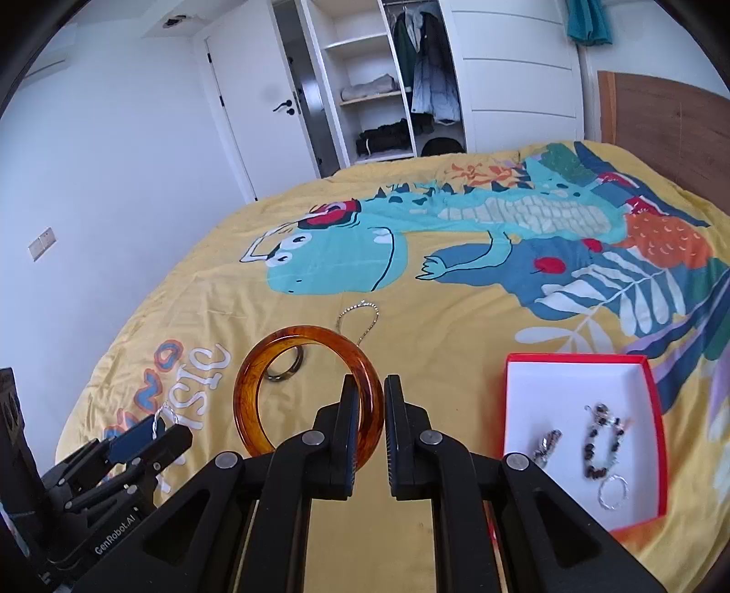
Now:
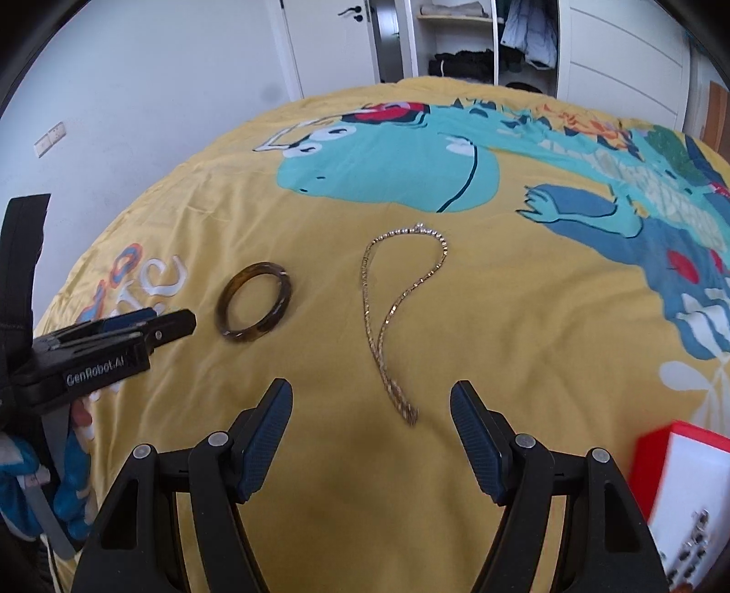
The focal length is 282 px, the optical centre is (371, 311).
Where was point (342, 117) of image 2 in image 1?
[298, 224]
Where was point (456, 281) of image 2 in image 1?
[385, 325]
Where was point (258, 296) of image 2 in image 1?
[283, 356]
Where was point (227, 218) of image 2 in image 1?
[245, 315]
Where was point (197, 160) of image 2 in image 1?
[190, 269]
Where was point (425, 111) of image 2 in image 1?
[357, 209]
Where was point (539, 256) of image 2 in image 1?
[430, 300]
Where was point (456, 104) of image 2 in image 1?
[379, 193]
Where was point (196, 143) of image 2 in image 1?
[169, 247]
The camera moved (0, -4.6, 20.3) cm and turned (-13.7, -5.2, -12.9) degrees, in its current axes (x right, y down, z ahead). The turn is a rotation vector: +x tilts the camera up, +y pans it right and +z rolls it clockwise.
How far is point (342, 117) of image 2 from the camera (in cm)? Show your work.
Same point in image 1: (298, 224)
Lens distortion: too large to triangulate
Estimated depth ≈ 51.6 cm
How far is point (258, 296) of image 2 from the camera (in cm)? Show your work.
Same point in image 1: (283, 356)
Lens distortion: too large to triangulate
Estimated depth ≈ 22.4 cm
